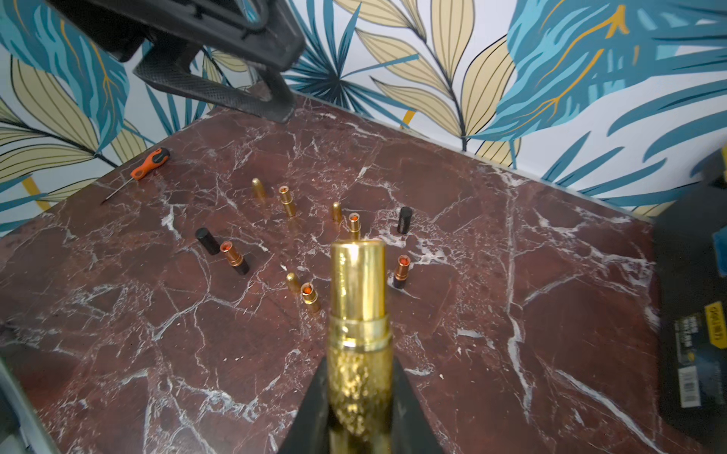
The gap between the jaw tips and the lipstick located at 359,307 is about 38 mm.
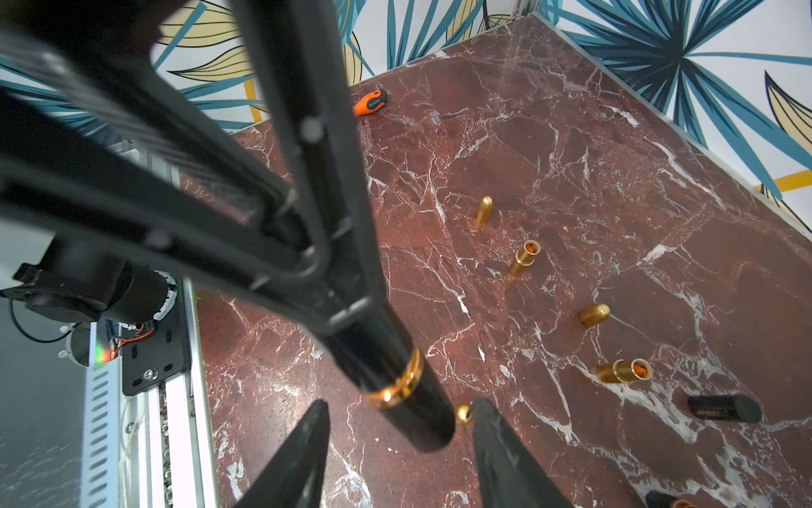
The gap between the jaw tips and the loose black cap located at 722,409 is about 335 mm.
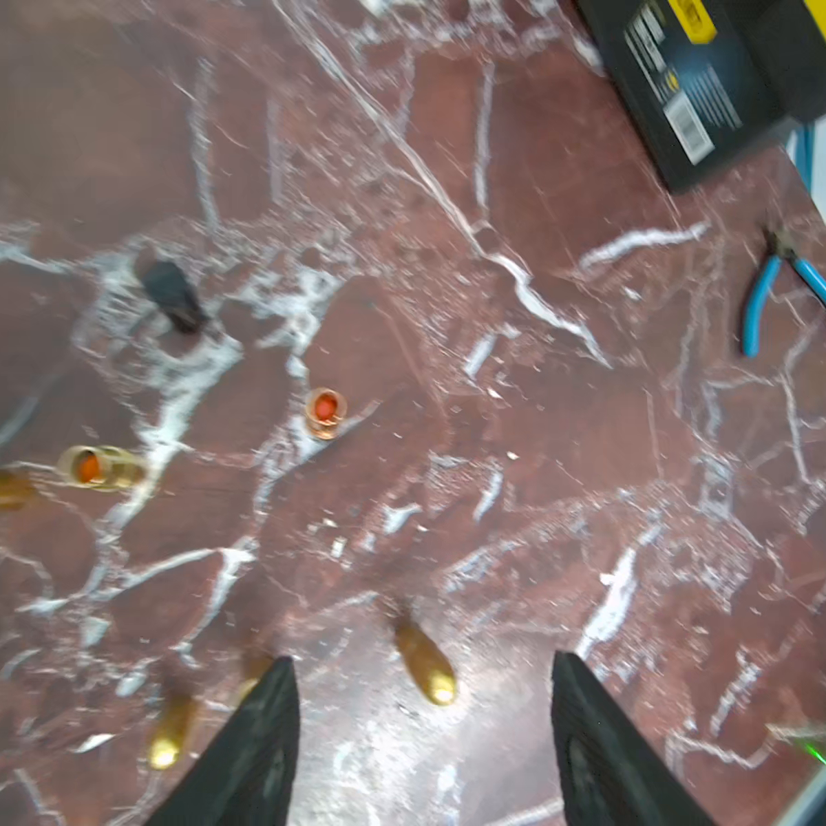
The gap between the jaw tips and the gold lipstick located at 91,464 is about 178 mm.
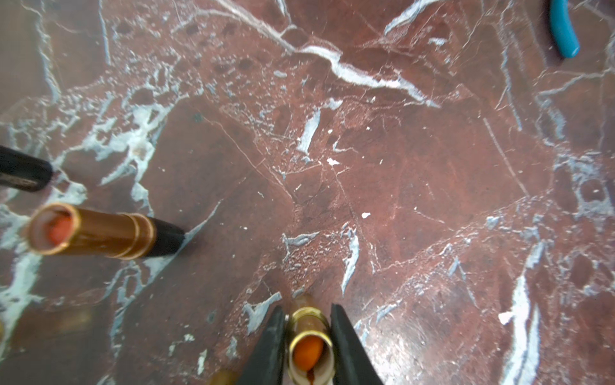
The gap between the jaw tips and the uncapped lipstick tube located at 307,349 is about 18 mm.
